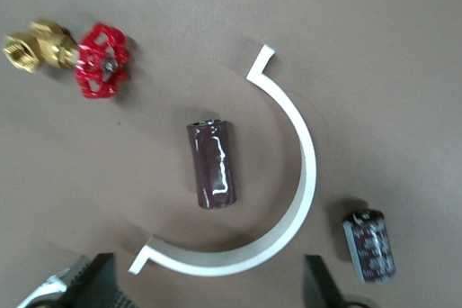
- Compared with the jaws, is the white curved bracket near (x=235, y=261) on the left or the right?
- Should be right.
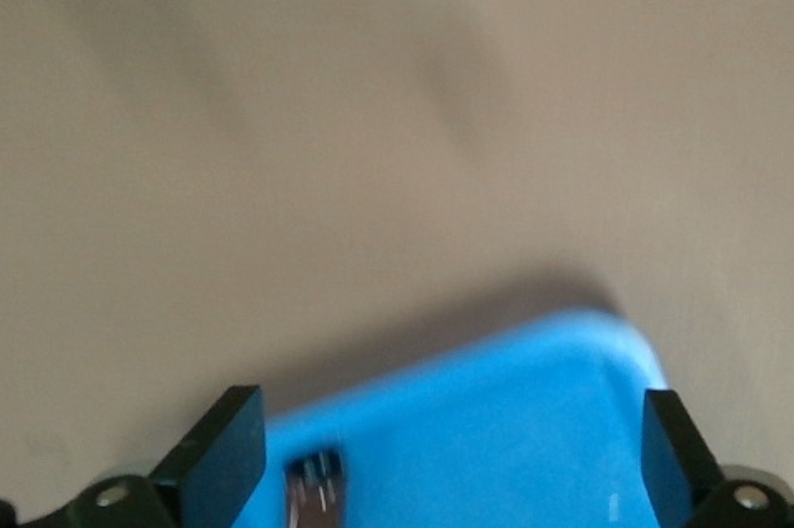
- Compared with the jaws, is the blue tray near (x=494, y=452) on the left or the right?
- Should be right.
